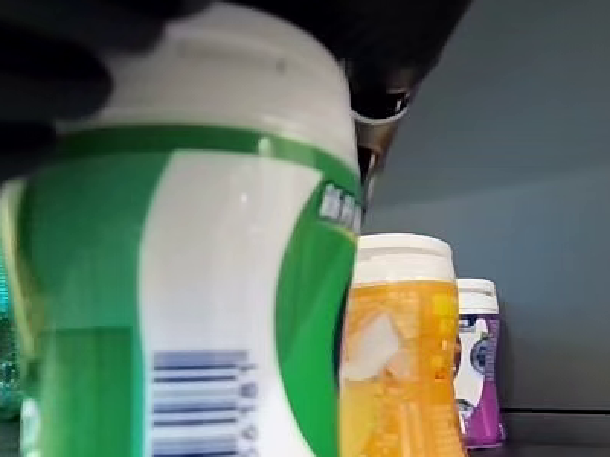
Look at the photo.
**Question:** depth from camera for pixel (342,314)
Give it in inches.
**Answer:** Approx. 2.5 in

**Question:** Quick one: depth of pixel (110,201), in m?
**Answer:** Approx. 0.052 m

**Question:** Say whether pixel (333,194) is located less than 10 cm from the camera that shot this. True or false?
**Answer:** True

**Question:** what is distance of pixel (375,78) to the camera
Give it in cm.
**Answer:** Approx. 8.2 cm

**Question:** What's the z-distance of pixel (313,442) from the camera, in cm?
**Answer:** Approx. 5.5 cm

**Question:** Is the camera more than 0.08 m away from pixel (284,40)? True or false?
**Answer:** False

